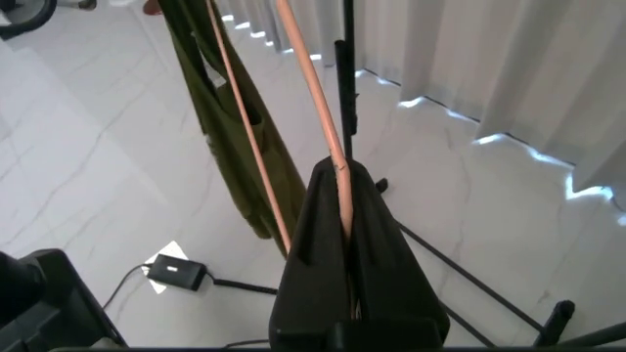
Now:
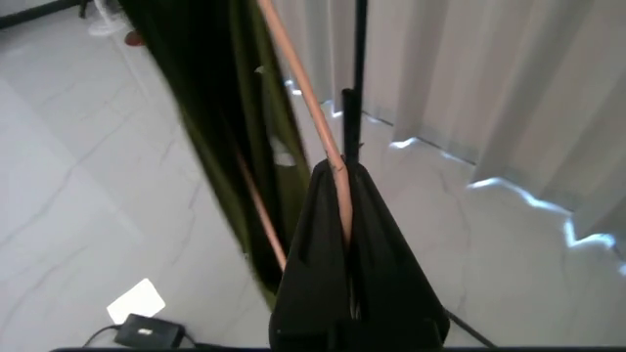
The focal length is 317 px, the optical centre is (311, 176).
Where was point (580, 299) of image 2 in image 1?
[572, 246]
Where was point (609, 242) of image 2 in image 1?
[609, 194]
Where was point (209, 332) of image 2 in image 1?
[228, 271]
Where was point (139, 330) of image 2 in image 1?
[167, 268]
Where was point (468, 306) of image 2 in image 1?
[463, 252]
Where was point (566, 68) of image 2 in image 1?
[569, 18]
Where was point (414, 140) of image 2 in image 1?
[421, 99]
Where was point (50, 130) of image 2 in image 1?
[79, 99]
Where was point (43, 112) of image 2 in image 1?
[72, 83]
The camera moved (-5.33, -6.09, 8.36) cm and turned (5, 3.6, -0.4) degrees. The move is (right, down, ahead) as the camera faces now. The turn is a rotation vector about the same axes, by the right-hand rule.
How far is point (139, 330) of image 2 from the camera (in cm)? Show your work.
In image 1: (167, 268)
Lens distortion: small
Without the rotation = (167, 268) rotated by (-5, -3.6, 0.4) degrees = (137, 301)
Parallax in y = 301 - 330 = -29 px
Pixels from centre = 301 - 176 = 125 px
Depth = (focal length * move down - pixels from centre * move ahead) / parallax = (317 * (-6.09) - 125 * 8.36) / (-29) = (-1930.53 - 1045) / (-29) = -2975.53 / (-29) = 102.6 cm
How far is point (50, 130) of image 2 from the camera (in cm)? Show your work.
In image 1: (79, 99)
Lens distortion: small
Without the rotation = (79, 99) rotated by (-5, -3.6, 0.4) degrees = (52, 123)
Parallax in y = 123 - 130 = -7 px, too small to triangulate
Estimated depth ≈ 180.4 cm
